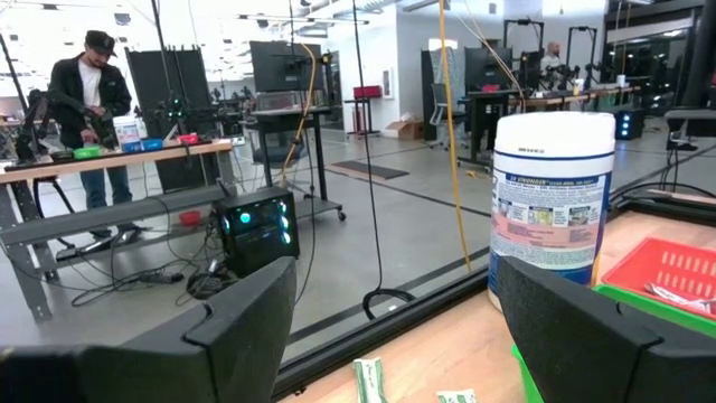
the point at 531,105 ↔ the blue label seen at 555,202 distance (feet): 12
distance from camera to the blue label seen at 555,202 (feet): 1
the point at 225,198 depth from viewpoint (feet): 7
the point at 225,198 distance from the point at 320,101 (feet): 3
